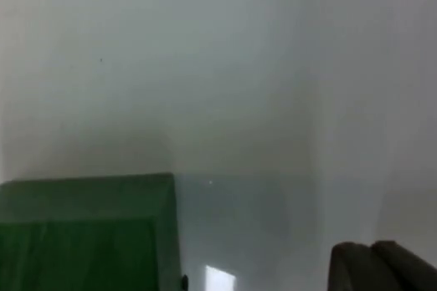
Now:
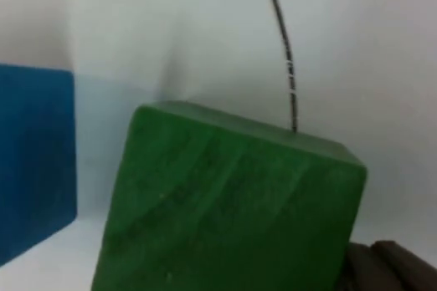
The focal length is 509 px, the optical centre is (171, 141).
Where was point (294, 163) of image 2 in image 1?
moved
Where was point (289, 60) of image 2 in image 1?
out of view
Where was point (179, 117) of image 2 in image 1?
moved
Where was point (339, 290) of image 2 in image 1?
on the gripper
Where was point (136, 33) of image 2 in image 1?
out of view
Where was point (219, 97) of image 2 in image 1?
out of view
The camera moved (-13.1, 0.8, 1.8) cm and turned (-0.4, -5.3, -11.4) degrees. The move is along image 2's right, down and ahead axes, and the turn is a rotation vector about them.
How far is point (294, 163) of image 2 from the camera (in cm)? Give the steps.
Match in image 1: it moved, so can't triangulate
Estimated depth: about 10.6 cm
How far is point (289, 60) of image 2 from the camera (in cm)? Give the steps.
Match in image 1: out of view, so can't triangulate
Estimated depth: about 15.0 cm
